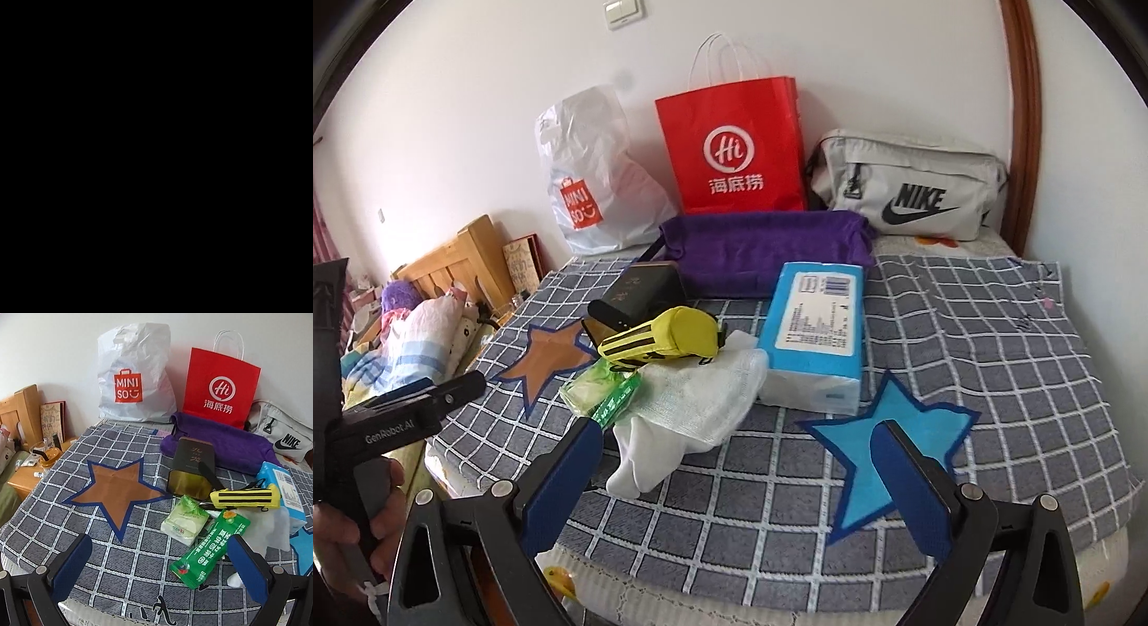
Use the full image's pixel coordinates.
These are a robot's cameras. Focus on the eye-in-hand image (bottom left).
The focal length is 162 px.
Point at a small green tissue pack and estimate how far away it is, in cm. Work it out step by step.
Position in the image: (185, 523)
Edge pixels: (170, 511), (201, 530)
Span in the image = √((201 − 170)² + (530 − 511)²) = 36 px
Real span ≈ 5.4 cm
Depth = focal length × real span ÷ span in the image = 162 × 5.4 ÷ 36 = 24.3 cm
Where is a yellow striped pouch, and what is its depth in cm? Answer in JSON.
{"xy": [245, 500], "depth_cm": 20.1}
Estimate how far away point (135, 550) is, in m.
0.222
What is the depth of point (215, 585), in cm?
19.4
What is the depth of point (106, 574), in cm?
19.3
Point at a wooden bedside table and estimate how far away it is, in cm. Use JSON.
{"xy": [31, 475], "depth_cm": 52.0}
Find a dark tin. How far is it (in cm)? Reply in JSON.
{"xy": [193, 469], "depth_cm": 26.2}
